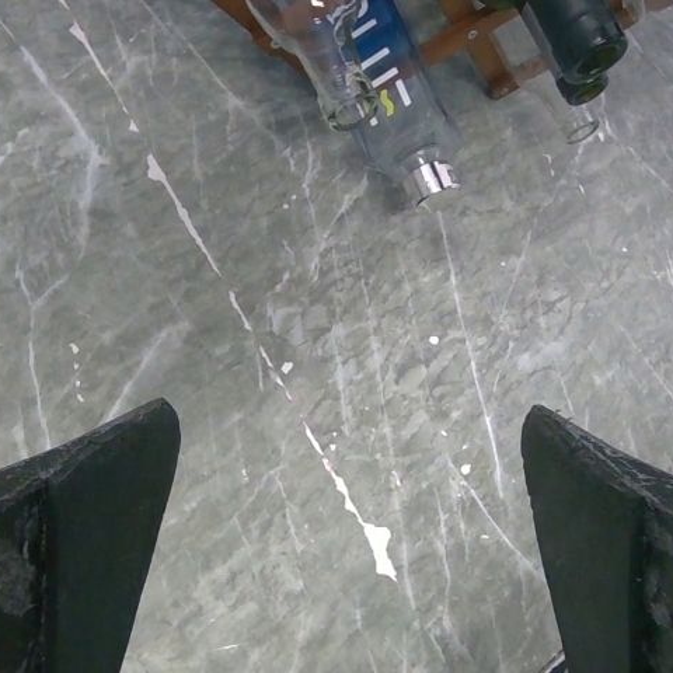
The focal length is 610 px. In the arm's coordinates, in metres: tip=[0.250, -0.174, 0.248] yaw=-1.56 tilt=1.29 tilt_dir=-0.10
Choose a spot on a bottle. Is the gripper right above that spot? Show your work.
Bottle: pixel (410, 139)
Going straight down, the gripper lands at: (225, 512)
Offset right in the picture: about 0.082 m
Offset up in the picture: about 0.224 m
Picture right, in the arm's axes = (cos(yaw), sin(yaw)) = (cos(-1.56), sin(-1.56)) = (0.011, -1.000)
Picture up, in the arm's axes = (-sin(yaw), cos(yaw)) = (1.000, 0.011)
Move = offset right * picture right + offset up * picture up = 0.082 * (0.011, -1.000) + 0.224 * (1.000, 0.011) = (0.225, -0.080) m
New position = tip + move = (0.250, -0.174) + (0.225, -0.080) = (0.475, -0.254) m
Distance to move = sqrt(0.225^2 + (-0.080)^2) = 0.239 m
Lined up (within 0.02 m)? 0.239 >= 0.02, so no
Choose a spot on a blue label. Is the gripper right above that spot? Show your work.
Blue label: pixel (380, 28)
Going straight down, the gripper lands at: (225, 512)
Offset right in the picture: about 0.056 m
Offset up in the picture: about 0.296 m
Picture right, in the arm's axes = (cos(yaw), sin(yaw)) = (cos(-1.56), sin(-1.56)) = (0.011, -1.000)
Picture up, in the arm's axes = (-sin(yaw), cos(yaw)) = (1.000, 0.011)
Move = offset right * picture right + offset up * picture up = 0.056 * (0.011, -1.000) + 0.296 * (1.000, 0.011) = (0.297, -0.053) m
New position = tip + move = (0.250, -0.174) + (0.297, -0.053) = (0.547, -0.227) m
Distance to move = sqrt(0.297^2 + (-0.053)^2) = 0.302 m
Lined up (within 0.02 m)? 0.302 >= 0.02, so no
